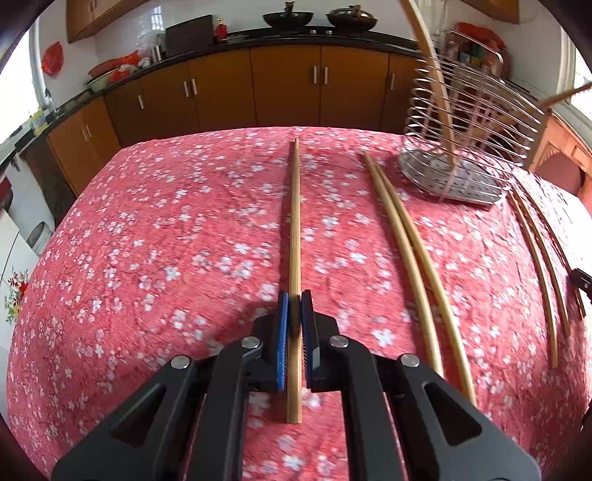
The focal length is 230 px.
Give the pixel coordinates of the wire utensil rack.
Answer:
(466, 148)

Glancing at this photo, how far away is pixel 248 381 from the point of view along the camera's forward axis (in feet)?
0.21

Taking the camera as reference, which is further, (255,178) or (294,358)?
(255,178)

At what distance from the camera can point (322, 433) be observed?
0.08 meters

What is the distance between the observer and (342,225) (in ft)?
0.54

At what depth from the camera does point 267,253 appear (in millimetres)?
150

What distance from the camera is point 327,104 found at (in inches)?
43.92

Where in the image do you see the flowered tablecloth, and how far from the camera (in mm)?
[148, 259], 147 mm

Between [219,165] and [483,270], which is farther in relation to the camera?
[219,165]

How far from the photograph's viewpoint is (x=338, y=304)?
0.415ft

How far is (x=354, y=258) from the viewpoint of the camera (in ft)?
0.48

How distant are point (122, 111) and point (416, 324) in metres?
1.85

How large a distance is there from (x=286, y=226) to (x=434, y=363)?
5.28 inches

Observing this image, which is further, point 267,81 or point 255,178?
point 267,81

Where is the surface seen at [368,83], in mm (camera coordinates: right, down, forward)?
(399, -857, 988)

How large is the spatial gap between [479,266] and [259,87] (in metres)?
1.30

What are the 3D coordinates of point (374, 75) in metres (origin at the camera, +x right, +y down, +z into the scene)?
(0.426, -0.892, 0.941)

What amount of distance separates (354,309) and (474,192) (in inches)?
7.50

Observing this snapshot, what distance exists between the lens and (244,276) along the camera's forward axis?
0.14m
